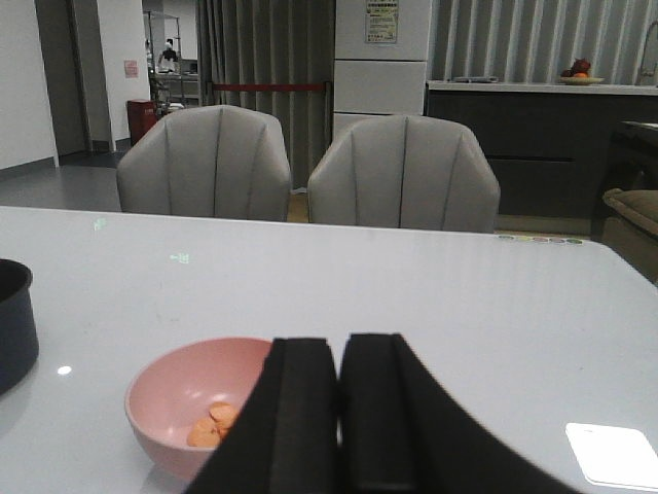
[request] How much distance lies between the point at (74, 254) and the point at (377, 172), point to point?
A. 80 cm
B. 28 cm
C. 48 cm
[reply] A
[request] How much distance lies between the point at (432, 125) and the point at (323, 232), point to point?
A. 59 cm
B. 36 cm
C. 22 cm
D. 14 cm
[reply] A
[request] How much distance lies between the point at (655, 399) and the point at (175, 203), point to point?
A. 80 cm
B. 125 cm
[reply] B
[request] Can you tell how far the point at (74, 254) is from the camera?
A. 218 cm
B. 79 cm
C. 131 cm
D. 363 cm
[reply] B
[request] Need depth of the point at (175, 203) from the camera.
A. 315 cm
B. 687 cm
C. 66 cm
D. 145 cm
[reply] D
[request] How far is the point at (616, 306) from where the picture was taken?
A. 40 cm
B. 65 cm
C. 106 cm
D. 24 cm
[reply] B
